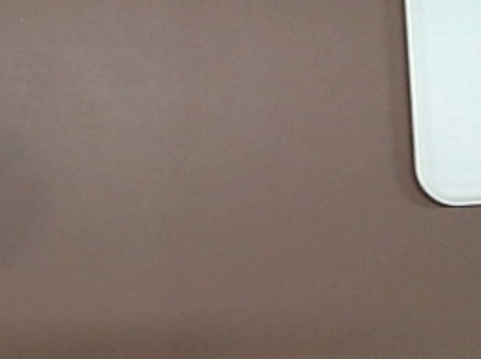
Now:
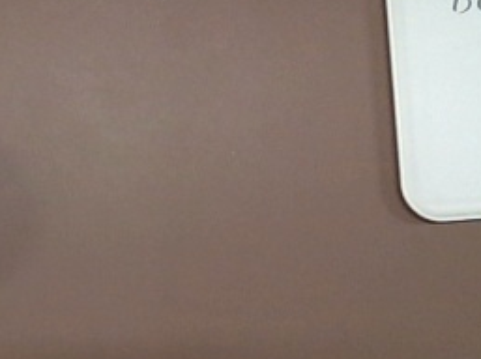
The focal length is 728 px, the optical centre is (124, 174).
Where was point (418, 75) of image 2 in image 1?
[435, 55]
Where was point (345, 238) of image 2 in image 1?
[357, 222]
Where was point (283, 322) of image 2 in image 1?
[293, 307]
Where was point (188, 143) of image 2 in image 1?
[198, 123]
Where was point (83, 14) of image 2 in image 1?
out of view
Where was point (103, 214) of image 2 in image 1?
[111, 195]
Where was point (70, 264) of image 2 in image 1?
[76, 246]
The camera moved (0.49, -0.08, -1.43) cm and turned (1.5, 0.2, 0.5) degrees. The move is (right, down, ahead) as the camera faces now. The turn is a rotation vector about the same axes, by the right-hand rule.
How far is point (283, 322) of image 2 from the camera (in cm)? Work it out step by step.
Same point in image 1: (293, 307)
Lens distortion: small
Without the rotation = (293, 307) rotated by (-1.5, -0.2, -0.5) degrees = (292, 325)
Parallax in x = 292 - 283 = 9 px, too small to triangulate
Estimated depth: about 61.3 cm
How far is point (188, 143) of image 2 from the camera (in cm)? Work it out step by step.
Same point in image 1: (198, 123)
Lens distortion: small
Without the rotation = (198, 123) rotated by (-1.5, -0.2, -0.5) degrees = (195, 142)
Parallax in x = 195 - 188 = 7 px, too small to triangulate
Estimated depth: about 61.9 cm
